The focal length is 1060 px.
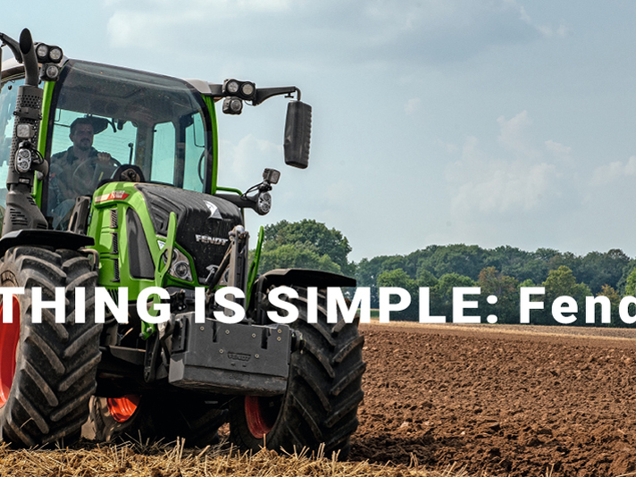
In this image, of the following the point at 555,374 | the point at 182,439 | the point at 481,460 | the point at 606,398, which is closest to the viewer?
the point at 182,439

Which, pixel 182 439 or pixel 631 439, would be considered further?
pixel 631 439

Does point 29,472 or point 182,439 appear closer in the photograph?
point 29,472

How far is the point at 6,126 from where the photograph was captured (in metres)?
8.22

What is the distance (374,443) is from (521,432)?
4.56 feet

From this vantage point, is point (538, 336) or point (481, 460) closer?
point (481, 460)

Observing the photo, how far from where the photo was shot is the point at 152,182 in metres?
7.82

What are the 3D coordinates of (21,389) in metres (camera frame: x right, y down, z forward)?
(-1.68, 0.85, 6.04)

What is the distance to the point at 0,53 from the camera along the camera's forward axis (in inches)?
254

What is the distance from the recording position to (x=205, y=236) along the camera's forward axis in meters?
7.05

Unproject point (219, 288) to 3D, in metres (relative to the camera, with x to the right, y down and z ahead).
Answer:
(-0.64, 0.33, 6.88)

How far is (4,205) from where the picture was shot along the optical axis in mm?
7942

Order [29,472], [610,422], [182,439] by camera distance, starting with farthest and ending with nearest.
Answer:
[610,422]
[182,439]
[29,472]

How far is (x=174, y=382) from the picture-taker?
20.4 ft

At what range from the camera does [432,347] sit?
23894mm

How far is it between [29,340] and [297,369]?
66.6 inches

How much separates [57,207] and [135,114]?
91cm

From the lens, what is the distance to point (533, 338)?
31999mm

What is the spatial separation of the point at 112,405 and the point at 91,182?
2.17 m

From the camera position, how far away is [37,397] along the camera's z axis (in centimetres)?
607

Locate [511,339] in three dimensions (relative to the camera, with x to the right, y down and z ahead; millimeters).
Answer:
(5155, 2703, 28334)

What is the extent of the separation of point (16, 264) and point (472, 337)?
23213 mm

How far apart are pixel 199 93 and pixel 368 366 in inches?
480
